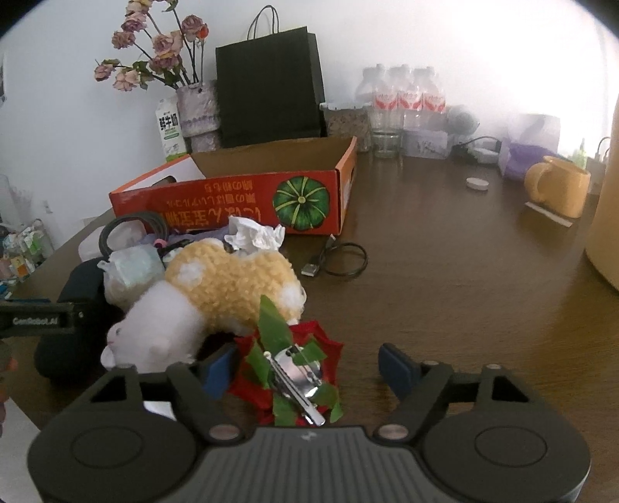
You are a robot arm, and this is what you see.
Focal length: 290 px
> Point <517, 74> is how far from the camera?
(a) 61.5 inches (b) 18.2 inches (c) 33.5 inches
(b) 18.2 inches
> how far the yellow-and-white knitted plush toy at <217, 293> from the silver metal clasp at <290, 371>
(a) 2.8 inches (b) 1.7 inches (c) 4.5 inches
(a) 2.8 inches
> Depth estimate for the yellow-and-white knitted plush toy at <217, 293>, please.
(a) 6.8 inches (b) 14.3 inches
(a) 6.8 inches
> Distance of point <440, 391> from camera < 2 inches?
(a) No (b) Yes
(a) No
